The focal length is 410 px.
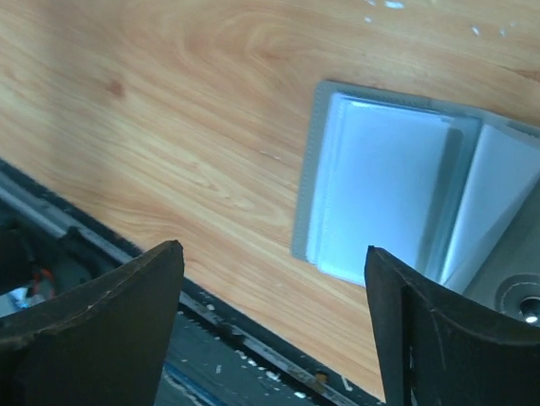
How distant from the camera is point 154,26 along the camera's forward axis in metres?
0.26

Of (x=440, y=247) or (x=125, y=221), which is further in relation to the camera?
(x=125, y=221)

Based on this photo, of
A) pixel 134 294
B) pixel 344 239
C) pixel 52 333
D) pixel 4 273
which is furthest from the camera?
pixel 4 273

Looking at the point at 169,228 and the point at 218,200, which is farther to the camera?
the point at 169,228

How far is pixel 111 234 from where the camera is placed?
0.35 meters

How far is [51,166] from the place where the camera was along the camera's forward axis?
362 mm

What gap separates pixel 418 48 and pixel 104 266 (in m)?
0.30

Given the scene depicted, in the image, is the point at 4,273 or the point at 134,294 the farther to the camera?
the point at 4,273

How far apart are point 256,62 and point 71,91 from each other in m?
0.17

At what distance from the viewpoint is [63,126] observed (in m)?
0.34

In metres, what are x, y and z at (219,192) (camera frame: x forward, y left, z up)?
(0.270, 0.033, 0.007)

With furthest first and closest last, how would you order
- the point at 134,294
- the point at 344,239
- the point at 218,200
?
the point at 218,200, the point at 344,239, the point at 134,294

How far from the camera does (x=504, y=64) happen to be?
6.61 inches

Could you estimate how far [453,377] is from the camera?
0.07 metres

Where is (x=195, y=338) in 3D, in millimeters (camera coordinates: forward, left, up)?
(326, 58, -108)

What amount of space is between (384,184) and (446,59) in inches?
2.47

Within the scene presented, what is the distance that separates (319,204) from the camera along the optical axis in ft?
0.72

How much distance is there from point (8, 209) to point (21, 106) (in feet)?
0.37

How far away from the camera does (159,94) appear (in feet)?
0.90

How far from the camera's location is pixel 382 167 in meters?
0.19

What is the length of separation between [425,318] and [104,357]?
2.68 inches

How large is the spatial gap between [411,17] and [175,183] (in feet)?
0.60

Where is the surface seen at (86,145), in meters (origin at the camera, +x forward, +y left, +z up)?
(0.328, 0.145, 0.046)
